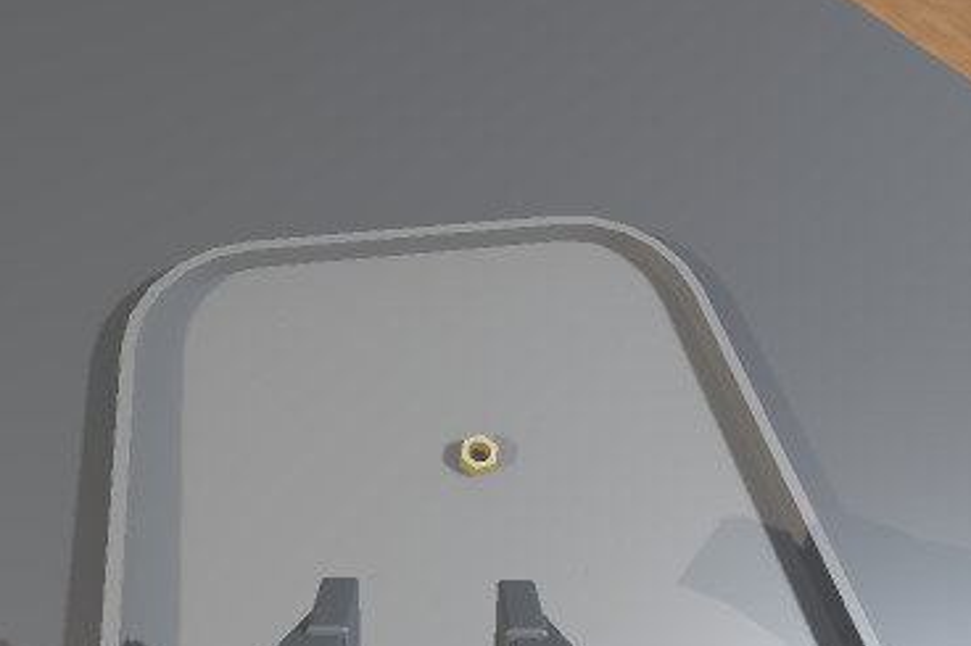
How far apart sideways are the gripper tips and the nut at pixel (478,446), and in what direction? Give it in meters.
The lateral shift required before the jaws line up with the nut at pixel (478,446) is 0.014 m right.
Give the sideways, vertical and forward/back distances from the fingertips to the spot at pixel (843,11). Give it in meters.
The hand-frame displacement from the fingertips to the spot at pixel (843,11) is 0.208 m right, 0.158 m up and 0.298 m forward.
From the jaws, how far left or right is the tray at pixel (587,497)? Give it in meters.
Measured sideways from the fingers, the position of the tray at pixel (587,497) is 0.044 m right.
